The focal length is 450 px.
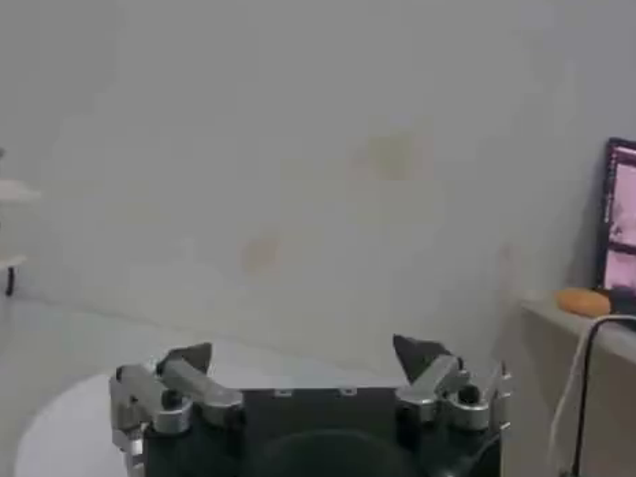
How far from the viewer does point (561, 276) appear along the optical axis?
2.237ft

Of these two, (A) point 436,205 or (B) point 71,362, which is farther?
(A) point 436,205

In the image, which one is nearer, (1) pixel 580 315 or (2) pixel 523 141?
(1) pixel 580 315

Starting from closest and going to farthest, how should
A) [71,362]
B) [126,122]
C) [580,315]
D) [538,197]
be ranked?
[71,362] < [580,315] < [126,122] < [538,197]

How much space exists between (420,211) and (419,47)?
0.229 meters

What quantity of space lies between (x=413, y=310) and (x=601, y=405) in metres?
0.258

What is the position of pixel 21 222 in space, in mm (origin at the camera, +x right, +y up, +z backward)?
(-438, 24, -622)

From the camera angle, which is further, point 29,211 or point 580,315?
point 29,211

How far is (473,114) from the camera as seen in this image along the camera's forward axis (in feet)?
2.131

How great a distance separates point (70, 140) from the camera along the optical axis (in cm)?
61.5

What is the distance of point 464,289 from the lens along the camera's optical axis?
2.219ft

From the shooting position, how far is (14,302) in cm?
60.8

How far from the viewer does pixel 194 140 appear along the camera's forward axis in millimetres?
628

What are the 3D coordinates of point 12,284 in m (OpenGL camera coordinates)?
(-0.456, -0.069, -0.628)

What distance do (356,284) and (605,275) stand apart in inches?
13.44

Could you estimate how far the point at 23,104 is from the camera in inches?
23.77

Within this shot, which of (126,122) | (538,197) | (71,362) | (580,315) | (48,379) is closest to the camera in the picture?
(48,379)

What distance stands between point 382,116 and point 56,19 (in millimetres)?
477

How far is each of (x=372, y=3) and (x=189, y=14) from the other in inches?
10.02

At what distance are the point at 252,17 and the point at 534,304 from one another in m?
0.561

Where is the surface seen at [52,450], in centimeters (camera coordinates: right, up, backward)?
(-19.3, -15.5, -30.7)

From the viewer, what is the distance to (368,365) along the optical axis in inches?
26.66

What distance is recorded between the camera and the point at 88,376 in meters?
0.457
